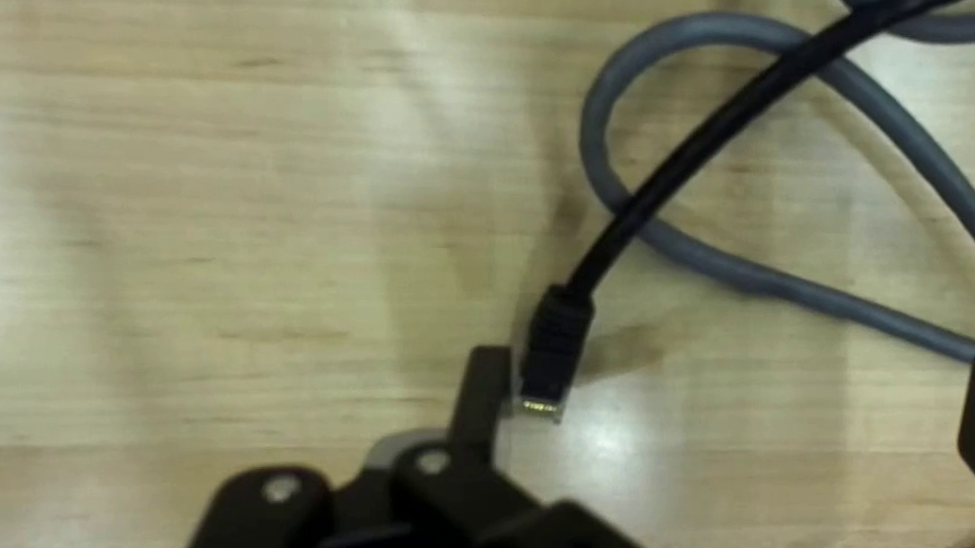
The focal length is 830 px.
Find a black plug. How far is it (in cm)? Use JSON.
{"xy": [554, 343], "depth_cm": 17.5}
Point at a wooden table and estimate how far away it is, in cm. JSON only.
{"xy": [206, 169], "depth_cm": 17.1}
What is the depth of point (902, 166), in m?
0.181
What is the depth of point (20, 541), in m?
0.196
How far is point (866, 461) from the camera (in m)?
0.205
